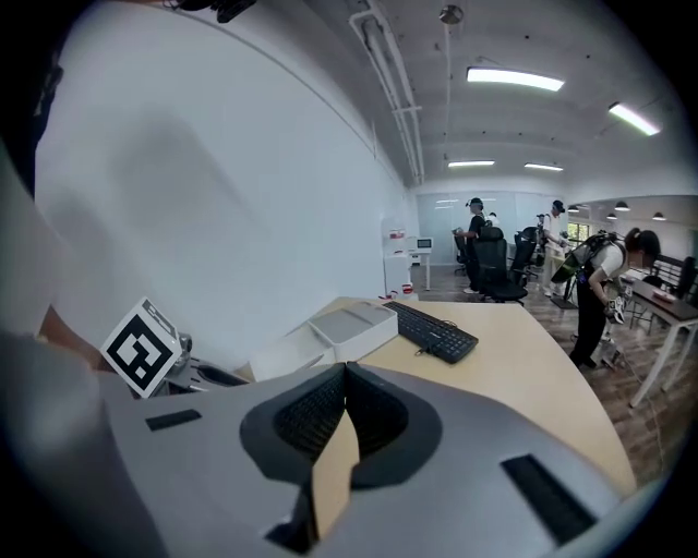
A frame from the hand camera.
Input: The spot at pixel x=398, y=284 and the black keyboard at pixel x=433, y=329: which of them is farther from the lens?
Output: spot at pixel x=398, y=284
Input: Next, the distance between the black keyboard at pixel x=433, y=329 and the spot at pixel x=420, y=184. [mm]
Output: 5170
Input: I'm wondering how far the spot at pixel x=364, y=312 is from the spot at pixel x=219, y=193. [mm]
Output: 599
Input: How far from the camera would you say the spot at pixel x=364, y=312 is? [mm]
Output: 564
Input: Give the depth of the spot at pixel x=400, y=154 relative to the camera. [mm]
Output: 3187
Input: The spot at pixel x=400, y=154 and the spot at pixel x=353, y=262: distance? [mm]
Output: 3629
Input: Would you say the spot at pixel x=353, y=262 or the spot at pixel x=219, y=193 is farther from the camera?
Output: spot at pixel x=353, y=262
Input: Relative to the camera, is the spot at pixel x=283, y=361 nearer than the spot at pixel x=420, y=184?
Output: yep
